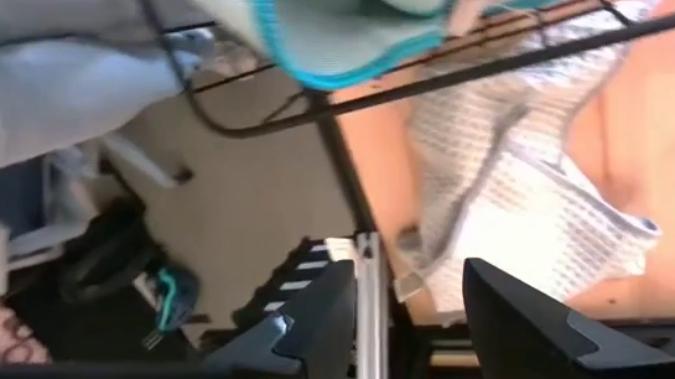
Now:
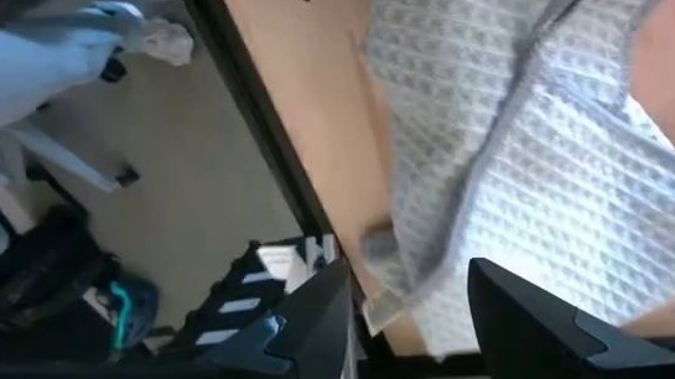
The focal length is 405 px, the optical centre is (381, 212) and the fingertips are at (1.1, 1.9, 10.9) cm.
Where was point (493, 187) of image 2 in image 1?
[479, 209]
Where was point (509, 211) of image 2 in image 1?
[489, 223]
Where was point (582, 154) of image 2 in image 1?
[535, 192]
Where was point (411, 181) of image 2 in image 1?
[432, 201]
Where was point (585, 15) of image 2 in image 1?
[537, 112]
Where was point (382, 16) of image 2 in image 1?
[420, 109]
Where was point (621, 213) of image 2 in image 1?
[561, 229]
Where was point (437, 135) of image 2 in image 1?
[448, 176]
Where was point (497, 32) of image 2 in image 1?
[483, 123]
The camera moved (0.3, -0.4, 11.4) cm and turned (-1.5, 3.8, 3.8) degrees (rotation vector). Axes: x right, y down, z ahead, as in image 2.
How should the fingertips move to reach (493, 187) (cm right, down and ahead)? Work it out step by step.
Match in image 1: (479, 209)
Lens distortion: small
With the camera's turn undone = (479, 209) rotated by (1.5, -3.8, -3.8) degrees = (450, 193)
Parallax in x = 450 - 493 = -43 px
Pixels from centre = 450 - 381 = 69 px
Depth = (focal length · move right - pixels from centre · move ahead) / parallax = (405 · 0.3 - 69 · 11.4) / (-43) = (121.5 - 786.6) / (-43) = -665.1 / (-43) = 15.5 cm
Right of the camera = (x - centre x) · depth / focal length = (493 - 381) · 15.5 / 405 = 4.3 cm
Down from the camera = (y - centre y) · depth / focal length = (187 - 212) · 15.5 / 405 = -1.0 cm
Offset = (right, down, depth) - fingertips = (4.3, -1.0, 15.5) - (1.1, 1.9, 10.9) = (3.2, -2.9, 4.6) cm
Between the fingers? no
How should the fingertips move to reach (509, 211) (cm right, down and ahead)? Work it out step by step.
Match in image 1: (489, 223)
Lens distortion: small
With the camera's turn undone = (489, 223) rotated by (1.5, -3.8, -3.8) degrees = (461, 206)
Parallax in x = 461 - 509 = -48 px
Pixels from centre = 461 - 381 = 80 px
Depth = (focal length · move right - pixels from centre · move ahead) / parallax = (405 · 0.3 - 80 · 11.4) / (-48) = (121.5 - 912) / (-48) = -790.5 / (-48) = 16.5 cm
Right of the camera = (x - centre x) · depth / focal length = (509 - 381) · 16.5 / 405 = 5.2 cm
Down from the camera = (y - centre y) · depth / focal length = (211 - 212) · 16.5 / 405 = 0.0 cm
Offset = (right, down, depth) - fingertips = (5.2, 0.0, 16.5) - (1.1, 1.9, 10.9) = (4.1, -1.9, 5.6) cm
Between the fingers? no
